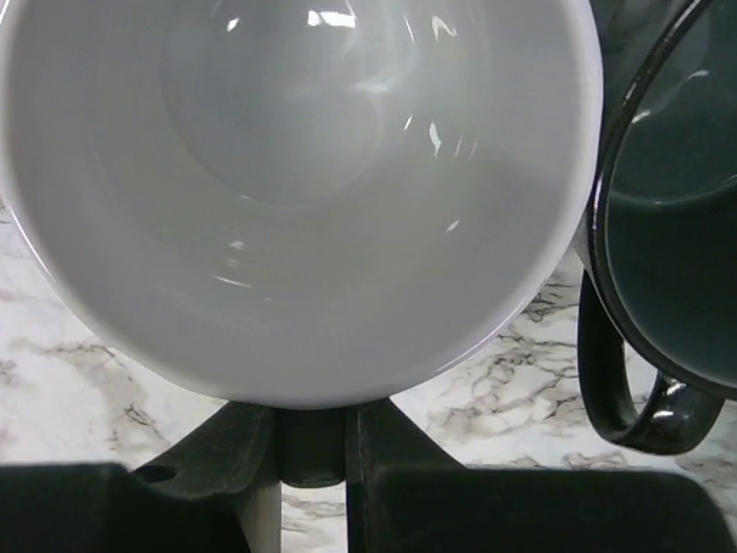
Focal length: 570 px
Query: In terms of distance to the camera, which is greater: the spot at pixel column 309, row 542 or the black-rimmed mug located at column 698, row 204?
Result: The spot at pixel column 309, row 542.
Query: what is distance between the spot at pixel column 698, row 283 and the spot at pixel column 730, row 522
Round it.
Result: 18 centimeters.
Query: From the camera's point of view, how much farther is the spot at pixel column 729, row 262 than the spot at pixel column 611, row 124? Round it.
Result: 6 centimeters.
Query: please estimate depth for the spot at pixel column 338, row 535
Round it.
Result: 28 centimeters.
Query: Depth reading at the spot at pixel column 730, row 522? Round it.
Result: 25 centimeters.
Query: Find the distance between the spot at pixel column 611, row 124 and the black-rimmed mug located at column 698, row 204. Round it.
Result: 10 centimeters.
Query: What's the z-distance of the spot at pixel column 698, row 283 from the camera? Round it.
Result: 14 centimeters.
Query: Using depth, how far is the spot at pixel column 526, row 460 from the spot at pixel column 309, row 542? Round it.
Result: 12 centimeters.
